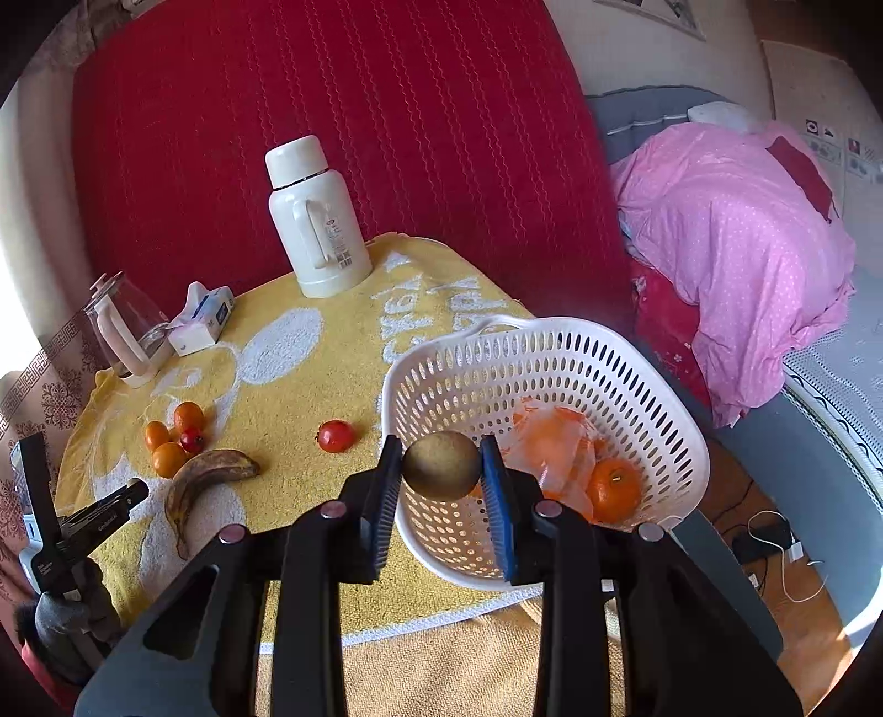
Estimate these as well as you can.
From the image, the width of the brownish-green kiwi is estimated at 0.027m.
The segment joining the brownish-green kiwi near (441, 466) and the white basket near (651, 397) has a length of 0.150m.
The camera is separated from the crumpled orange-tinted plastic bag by 0.178m.
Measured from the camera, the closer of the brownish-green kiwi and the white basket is the brownish-green kiwi.
